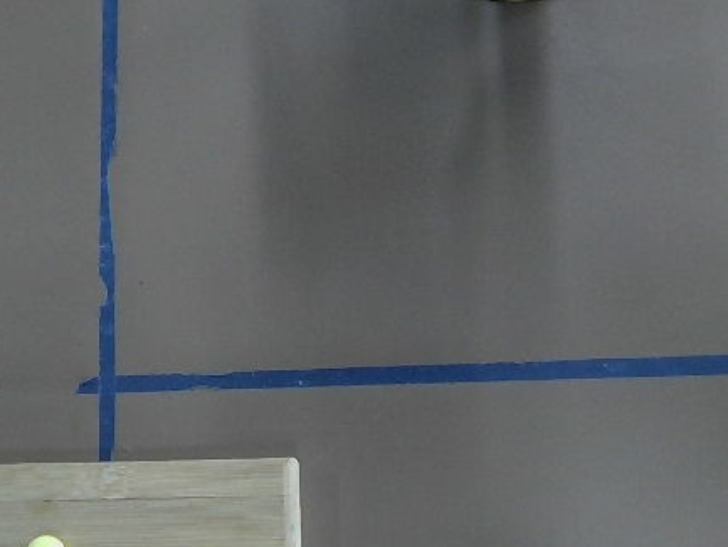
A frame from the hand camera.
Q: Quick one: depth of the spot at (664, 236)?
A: Roughly 40.2 cm.
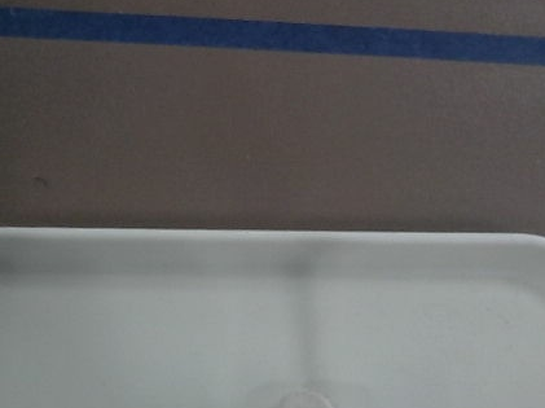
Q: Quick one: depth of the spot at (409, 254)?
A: Roughly 17.1 cm.
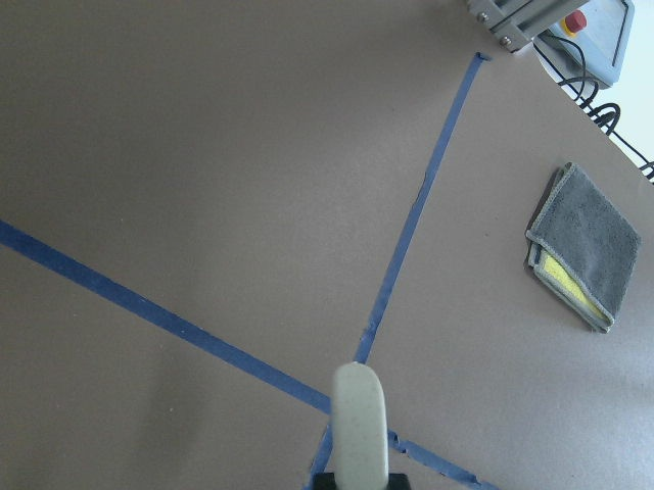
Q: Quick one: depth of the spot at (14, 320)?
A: Roughly 22.8 cm.
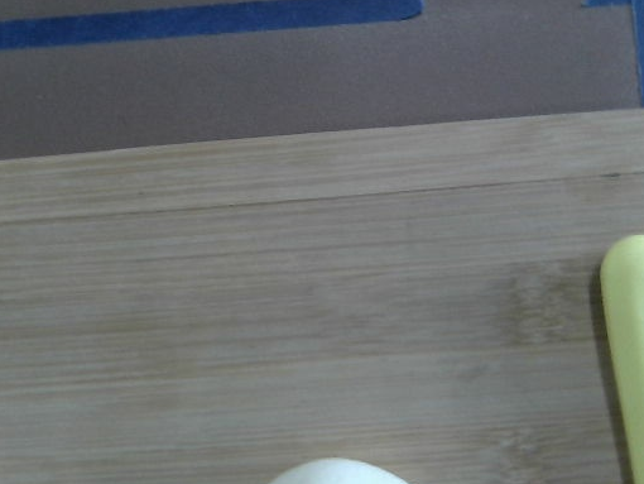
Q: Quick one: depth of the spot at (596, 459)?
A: Roughly 16.4 cm.
